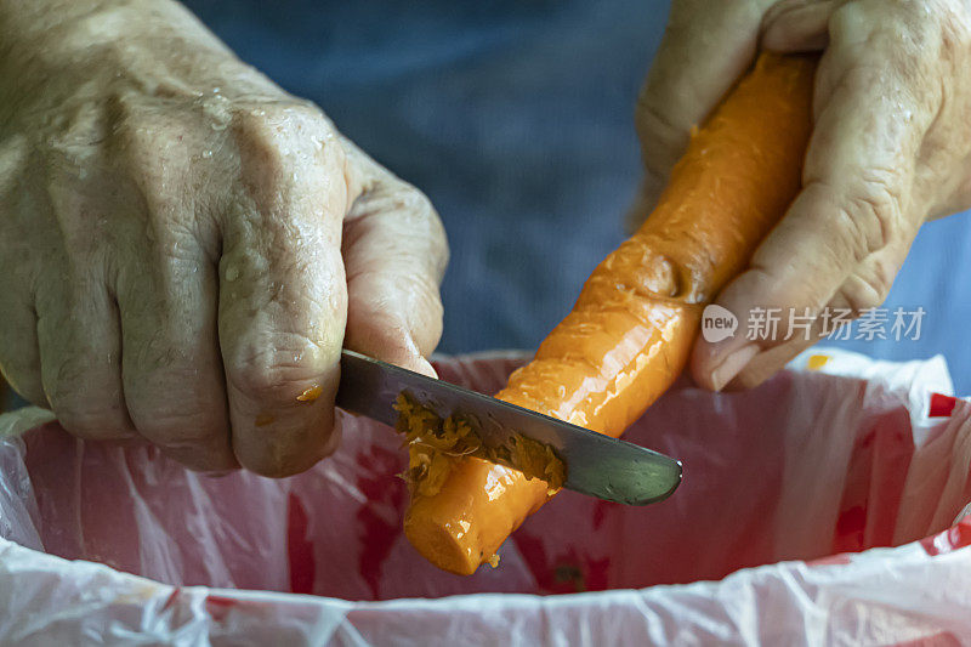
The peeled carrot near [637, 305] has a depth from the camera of 12.3 in.
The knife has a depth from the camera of 10.4 in.
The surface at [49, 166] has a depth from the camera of 11.5 in.
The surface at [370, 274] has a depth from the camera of 11.8 in.
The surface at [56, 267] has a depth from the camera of 11.4 in.
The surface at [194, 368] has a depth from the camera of 11.1 in.
